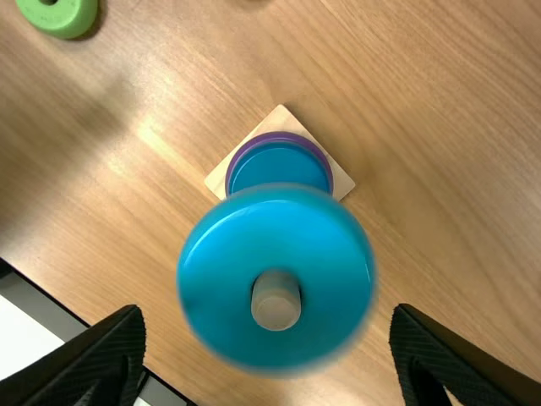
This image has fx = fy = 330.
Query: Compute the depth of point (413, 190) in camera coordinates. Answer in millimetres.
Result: 268 millimetres
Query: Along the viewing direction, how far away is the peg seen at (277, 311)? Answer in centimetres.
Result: 8.7 centimetres
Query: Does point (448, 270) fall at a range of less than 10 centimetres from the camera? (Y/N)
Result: N
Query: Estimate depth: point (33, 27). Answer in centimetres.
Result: 24.3 centimetres
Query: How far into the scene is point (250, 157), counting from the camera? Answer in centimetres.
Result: 21.0 centimetres
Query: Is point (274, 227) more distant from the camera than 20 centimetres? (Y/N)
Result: N
